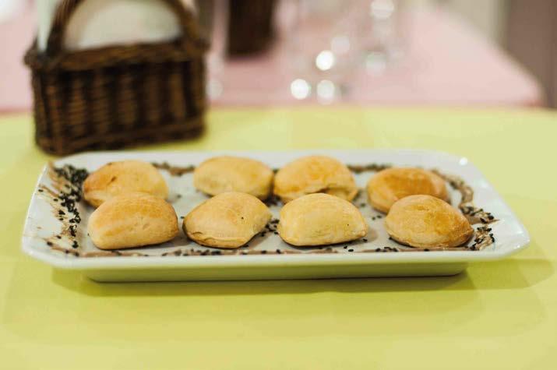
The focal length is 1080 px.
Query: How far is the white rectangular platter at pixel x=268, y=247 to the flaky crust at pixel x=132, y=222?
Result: Around 9.6 cm.
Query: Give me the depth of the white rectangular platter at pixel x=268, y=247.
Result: I'd say 75.8 cm.
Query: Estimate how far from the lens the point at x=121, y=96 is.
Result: I'd estimate 100.8 cm.
